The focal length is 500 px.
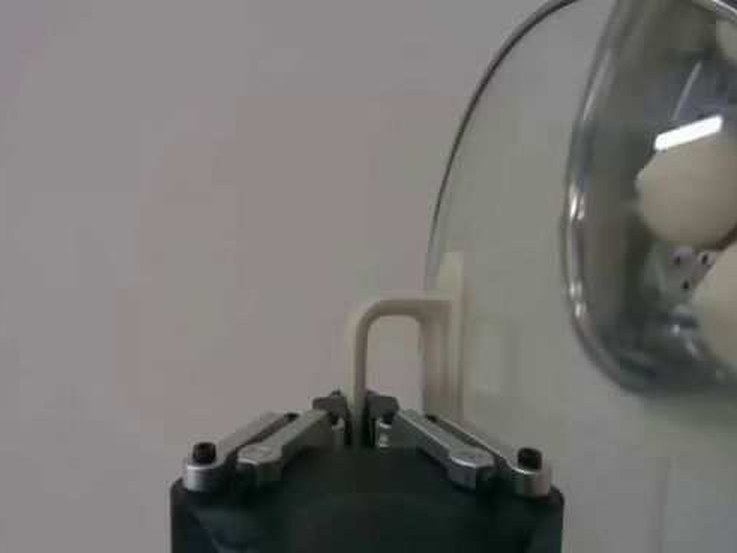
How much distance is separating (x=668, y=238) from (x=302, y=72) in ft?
1.413

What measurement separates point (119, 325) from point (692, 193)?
571 mm

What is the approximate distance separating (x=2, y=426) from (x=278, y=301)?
0.371 meters

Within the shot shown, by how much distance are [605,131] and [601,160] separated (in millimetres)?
21

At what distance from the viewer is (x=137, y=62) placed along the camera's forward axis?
0.579 metres

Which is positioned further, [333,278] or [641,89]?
[333,278]

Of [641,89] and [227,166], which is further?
[227,166]

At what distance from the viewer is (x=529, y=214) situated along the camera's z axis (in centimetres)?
57.9

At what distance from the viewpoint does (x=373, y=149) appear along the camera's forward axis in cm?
58.8

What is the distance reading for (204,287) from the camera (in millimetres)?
578

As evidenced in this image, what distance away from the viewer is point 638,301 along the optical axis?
358mm

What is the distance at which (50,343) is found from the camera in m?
0.568

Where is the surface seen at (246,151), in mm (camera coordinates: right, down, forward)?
(-146, -149, 580)

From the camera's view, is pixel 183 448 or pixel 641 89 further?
pixel 183 448

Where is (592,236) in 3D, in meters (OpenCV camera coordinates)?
(0.168, -0.030, 0.384)

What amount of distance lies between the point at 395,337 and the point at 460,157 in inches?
8.83

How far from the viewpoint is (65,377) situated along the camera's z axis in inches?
22.35

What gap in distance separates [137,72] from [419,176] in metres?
0.364

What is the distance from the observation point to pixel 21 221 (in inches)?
22.45

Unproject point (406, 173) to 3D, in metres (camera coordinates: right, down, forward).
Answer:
(0.043, -0.121, 0.588)

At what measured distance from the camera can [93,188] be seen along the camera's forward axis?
57.4 cm
